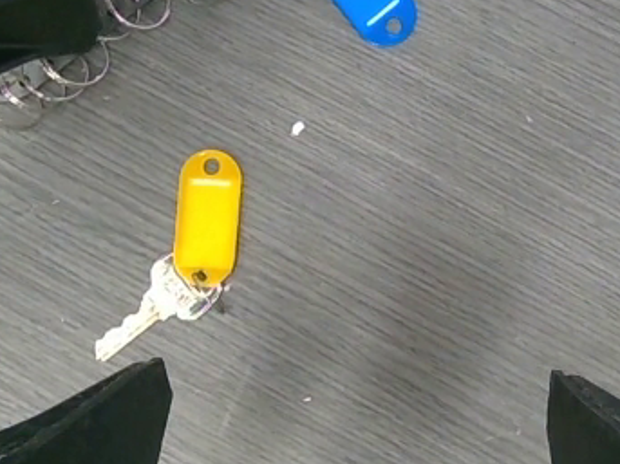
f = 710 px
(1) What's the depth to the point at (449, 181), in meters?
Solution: ~0.251 meters
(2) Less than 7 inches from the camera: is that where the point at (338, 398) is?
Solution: No
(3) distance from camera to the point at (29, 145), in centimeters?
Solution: ~26.8 centimeters
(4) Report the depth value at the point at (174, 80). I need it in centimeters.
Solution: ~26.4 centimeters
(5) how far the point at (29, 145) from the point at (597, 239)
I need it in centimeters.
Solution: ~20.7 centimeters
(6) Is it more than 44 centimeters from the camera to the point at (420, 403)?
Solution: No
